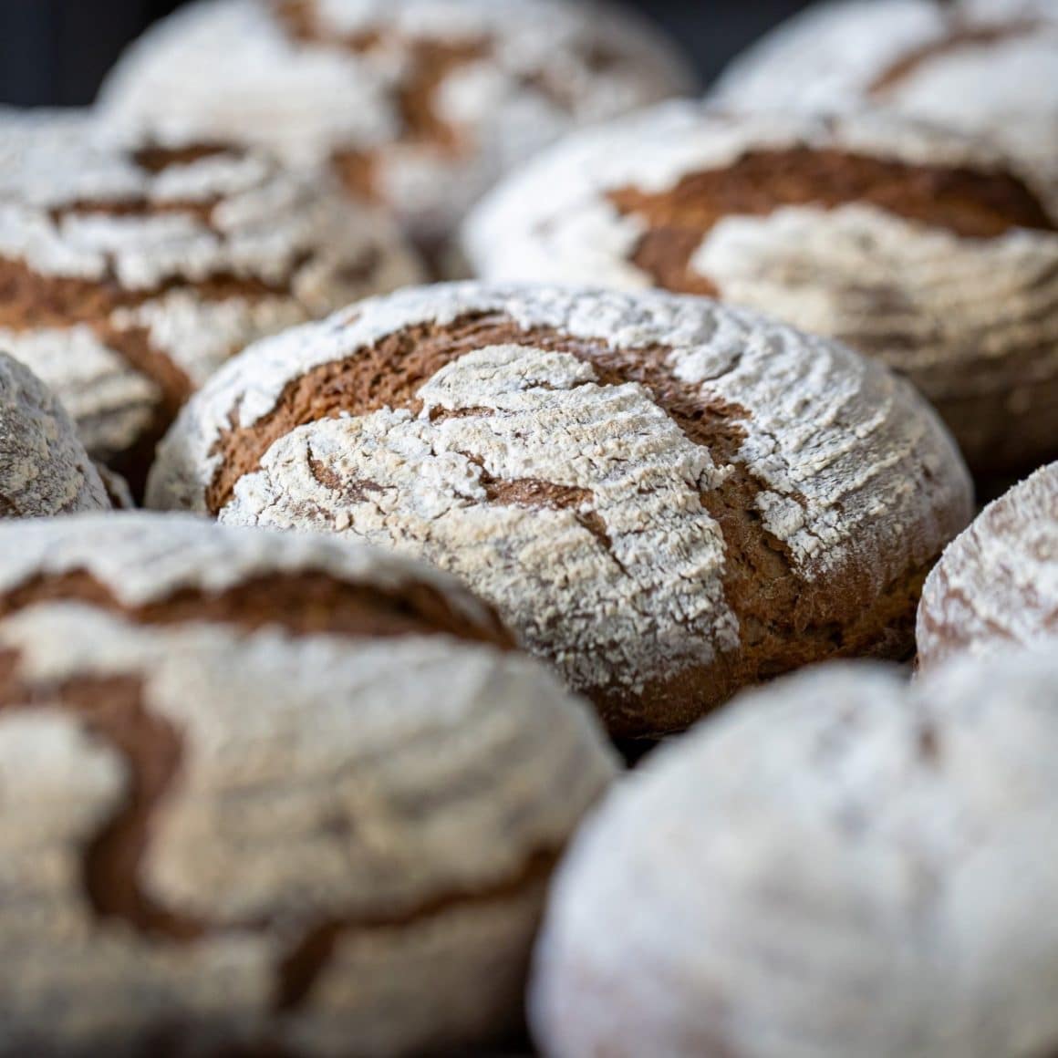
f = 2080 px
1. Can you tell how far the flour-dusted bread loaf at x=600, y=481 is from the camera?
57.4 centimeters
2. Is the spot at pixel x=815, y=754 more in the foreground than the spot at pixel x=32, y=271?
Yes
3. Let me check the distance from the spot at pixel x=10, y=765 to the flour-dusted bread loaf at x=600, y=481.
19.5 centimeters
4. What's the distance from my viewpoint to the spot at pixel x=348, y=842?
44.2 centimeters
5. distance from camera to the spot at pixel x=10, y=765?
44.4 centimeters
